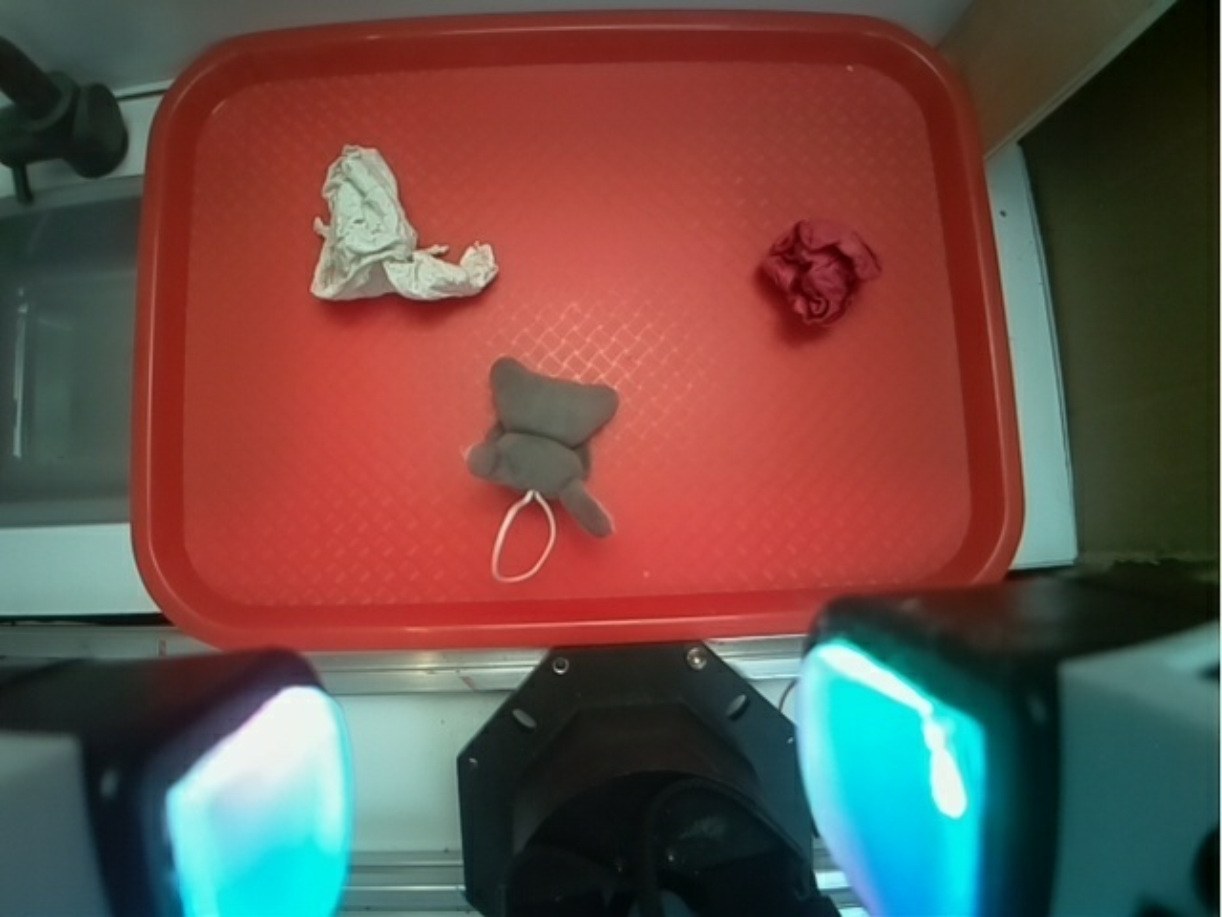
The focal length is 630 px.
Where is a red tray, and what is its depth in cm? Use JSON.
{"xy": [575, 593], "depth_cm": 28.7}
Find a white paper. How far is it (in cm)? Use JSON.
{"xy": [386, 237], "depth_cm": 25.4}
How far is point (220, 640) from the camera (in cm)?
27.3
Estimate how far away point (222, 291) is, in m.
0.294
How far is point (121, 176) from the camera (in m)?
0.308
